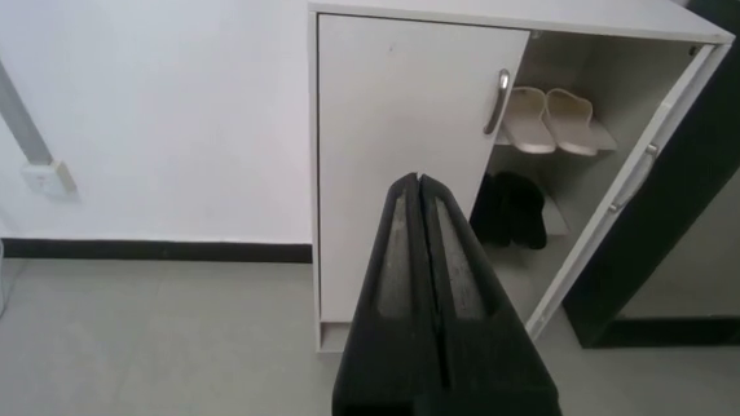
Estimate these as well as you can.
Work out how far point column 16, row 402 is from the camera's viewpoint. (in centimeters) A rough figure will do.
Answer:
81cm.
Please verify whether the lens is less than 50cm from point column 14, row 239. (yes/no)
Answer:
No.
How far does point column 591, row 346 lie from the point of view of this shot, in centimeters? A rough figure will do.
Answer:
95cm.
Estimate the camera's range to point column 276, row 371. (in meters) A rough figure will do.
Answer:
0.88m.
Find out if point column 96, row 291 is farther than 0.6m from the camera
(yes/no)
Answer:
Yes.
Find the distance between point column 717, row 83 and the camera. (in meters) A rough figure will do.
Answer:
0.62m.
